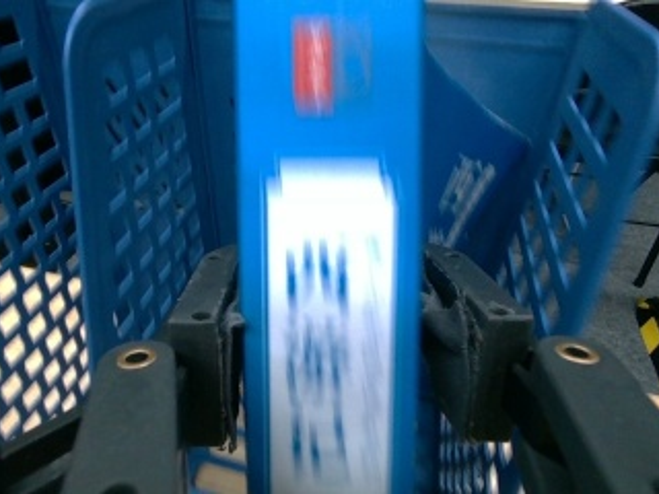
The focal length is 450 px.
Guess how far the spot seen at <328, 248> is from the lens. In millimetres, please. Estimated at 80 millimeters.
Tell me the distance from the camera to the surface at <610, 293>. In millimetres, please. About 1401 millimeters.
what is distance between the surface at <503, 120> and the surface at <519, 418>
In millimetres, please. Estimated: 155 millimeters.
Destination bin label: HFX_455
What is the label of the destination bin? The destination bin label is HFX_455.
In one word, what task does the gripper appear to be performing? Grasping
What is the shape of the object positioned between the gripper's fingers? A rectangular box shape.
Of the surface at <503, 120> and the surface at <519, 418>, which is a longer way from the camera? The surface at <503, 120> is farther.
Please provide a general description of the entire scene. A dark two-fingered gripper is positioned around a blurry blue item with a white panel and a small red mark. Blue plastic baskets with perforated sides surround it, and another blue item with pale lettering lies behind it. A grey floor is visible at the right.
